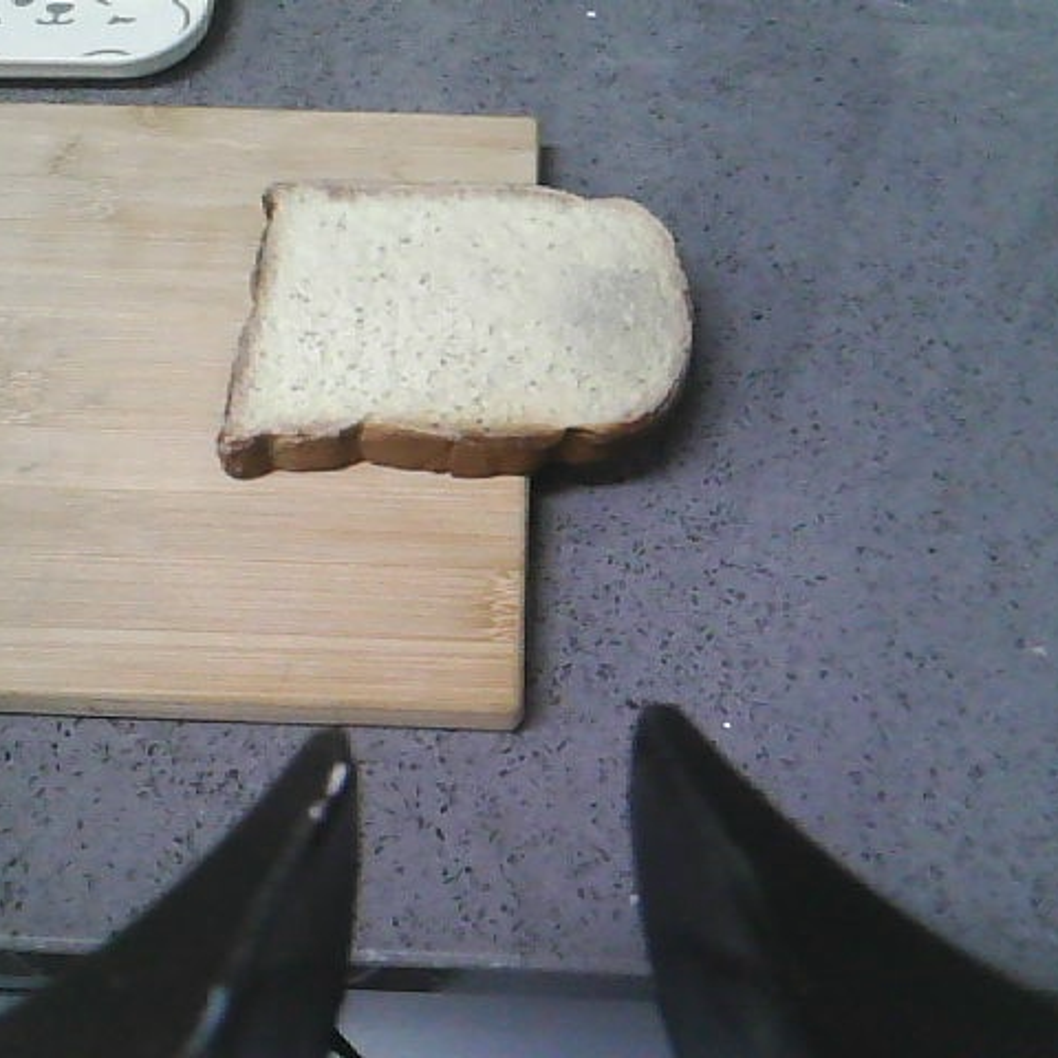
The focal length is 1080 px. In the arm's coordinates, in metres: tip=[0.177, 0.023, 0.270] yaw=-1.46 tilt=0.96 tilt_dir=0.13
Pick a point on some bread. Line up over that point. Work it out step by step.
Bread: pixel (472, 331)
Spot straight below the gripper: (536, 1043)
Offset right in the image: about -0.011 m
Offset up in the image: about 0.192 m
Image right, in the arm's axes = (cos(yaw), sin(yaw)) = (cos(-1.46), sin(-1.46)) = (0.111, -0.994)
Image up, in the arm's axes = (-sin(yaw), cos(yaw)) = (0.994, 0.111)
Move = offset right * image right + offset up * image up = -0.011 * (0.111, -0.994) + 0.192 * (0.994, 0.111) = (0.190, 0.032) m
Goal = tip + move = (0.177, 0.023) + (0.190, 0.032) = (0.367, 0.055) m
Length of the move = sqrt(0.190^2 + 0.032^2) = 0.193 m
Lined up before the move (within 0.02 m)? 0.193 >= 0.02, so no
